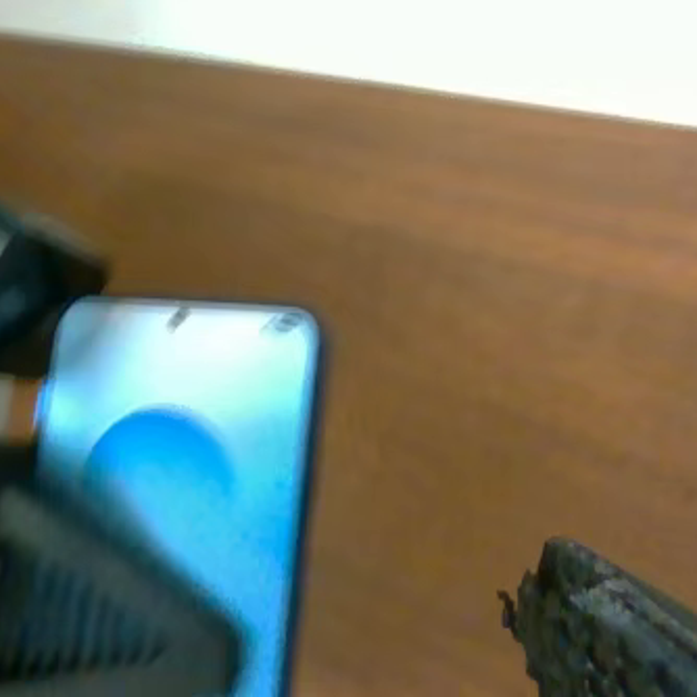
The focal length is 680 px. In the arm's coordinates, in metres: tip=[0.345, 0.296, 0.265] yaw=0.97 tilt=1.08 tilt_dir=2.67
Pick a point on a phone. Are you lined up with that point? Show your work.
Phone: at (178, 418)
Where the gripper would land, going straight down: below the picture
Gap right in the picture ≈ -0.031 m
Gap up in the picture ≈ 0.052 m
Picture right, in the arm's axes = (cos(yaw), sin(yaw)) = (cos(0.97), sin(0.97)) = (0.565, 0.825)
Picture up, in the arm's axes = (-sin(yaw), cos(yaw)) = (-0.825, 0.565)
Move = gap right × picture right + gap up × picture up = -0.031 × (0.565, 0.825) + 0.052 × (-0.825, 0.565) = (-0.060, 0.004) m
Target = tip + move = (0.345, 0.296) + (-0.060, 0.004) = (0.285, 0.300) m
Length of the move = √((-0.060)² + 0.004²) = 0.060 m
Lined up (within 0.02 m)? 0.060 ≥ 0.02, so no
